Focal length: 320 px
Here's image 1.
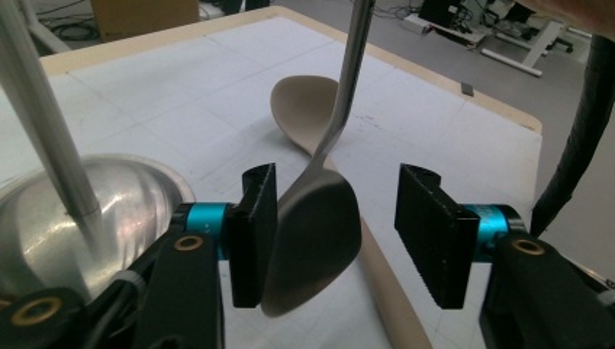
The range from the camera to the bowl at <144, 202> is 24.7 cm.
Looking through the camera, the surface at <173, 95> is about 36.1 cm away.
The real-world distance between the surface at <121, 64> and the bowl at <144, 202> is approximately 23.5 cm.
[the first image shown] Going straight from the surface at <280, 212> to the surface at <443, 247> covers 7.9 cm.
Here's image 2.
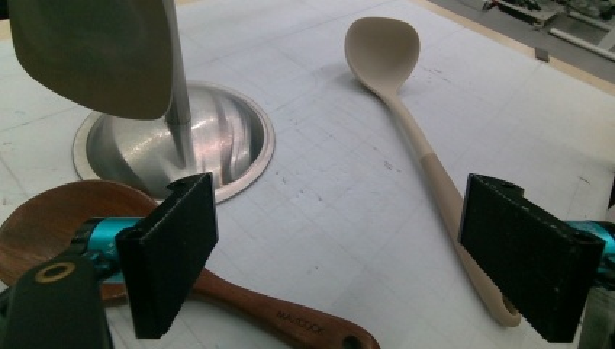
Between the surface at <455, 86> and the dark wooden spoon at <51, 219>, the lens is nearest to the dark wooden spoon at <51, 219>.
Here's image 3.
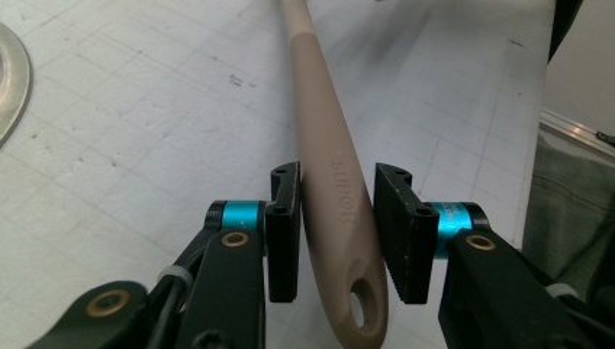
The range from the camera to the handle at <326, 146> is 9.7 cm.
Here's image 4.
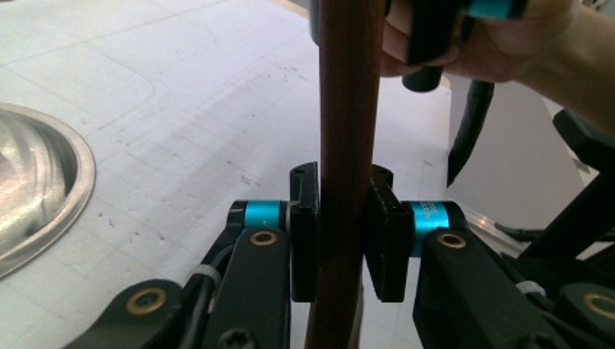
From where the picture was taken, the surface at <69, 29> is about 30.1 cm away.
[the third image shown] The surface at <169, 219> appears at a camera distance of 13.0 cm.
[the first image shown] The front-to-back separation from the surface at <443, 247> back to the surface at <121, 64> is 30.9 cm.
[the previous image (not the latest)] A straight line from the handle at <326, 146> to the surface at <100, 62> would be 14.4 cm long.
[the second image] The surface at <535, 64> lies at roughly 46.0 cm from the camera.
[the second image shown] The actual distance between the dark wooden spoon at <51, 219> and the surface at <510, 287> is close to 18.4 cm.
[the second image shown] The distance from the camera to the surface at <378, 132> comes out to 29.5 cm.
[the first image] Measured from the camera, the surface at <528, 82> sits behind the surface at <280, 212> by 219.8 cm.
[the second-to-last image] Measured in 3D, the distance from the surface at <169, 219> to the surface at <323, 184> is 7.6 cm.
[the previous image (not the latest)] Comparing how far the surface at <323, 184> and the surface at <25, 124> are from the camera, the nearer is the surface at <323, 184>.
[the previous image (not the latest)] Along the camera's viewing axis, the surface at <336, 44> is 19.7 cm out.
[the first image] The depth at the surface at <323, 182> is 15.5 cm.
